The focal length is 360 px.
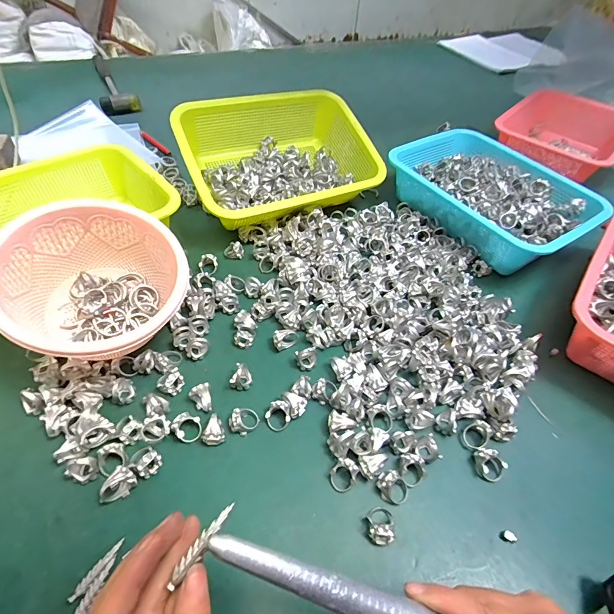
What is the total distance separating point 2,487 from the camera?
290 millimetres

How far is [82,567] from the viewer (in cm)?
25.9

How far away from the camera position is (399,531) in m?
0.284

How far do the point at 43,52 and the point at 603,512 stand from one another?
1.950 meters

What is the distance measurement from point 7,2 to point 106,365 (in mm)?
1710

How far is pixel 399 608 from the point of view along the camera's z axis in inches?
7.18

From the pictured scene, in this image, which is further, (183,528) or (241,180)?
(241,180)

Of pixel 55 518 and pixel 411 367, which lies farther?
pixel 411 367

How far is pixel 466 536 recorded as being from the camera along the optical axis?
285mm

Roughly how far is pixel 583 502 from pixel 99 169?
2.229 ft

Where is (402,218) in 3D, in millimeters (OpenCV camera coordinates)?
(141, -131, 531)

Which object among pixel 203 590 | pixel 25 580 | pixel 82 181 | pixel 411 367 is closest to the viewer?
pixel 203 590

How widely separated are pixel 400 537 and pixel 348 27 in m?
2.434

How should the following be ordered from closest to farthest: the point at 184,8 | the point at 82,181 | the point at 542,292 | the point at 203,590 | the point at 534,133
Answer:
the point at 203,590 → the point at 542,292 → the point at 82,181 → the point at 534,133 → the point at 184,8

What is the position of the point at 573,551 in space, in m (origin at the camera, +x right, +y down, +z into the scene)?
(0.210, 0.193, 0.283)

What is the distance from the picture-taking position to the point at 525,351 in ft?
1.261

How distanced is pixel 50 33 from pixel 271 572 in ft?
5.946

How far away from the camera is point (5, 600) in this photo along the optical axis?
0.246 metres

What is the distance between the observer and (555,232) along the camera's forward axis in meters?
0.468

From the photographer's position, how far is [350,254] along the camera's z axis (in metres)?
0.469

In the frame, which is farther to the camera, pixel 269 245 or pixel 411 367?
pixel 269 245

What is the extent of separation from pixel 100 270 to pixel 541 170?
0.598 metres

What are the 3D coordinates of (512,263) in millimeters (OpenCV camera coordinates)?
(255, -54, 446)
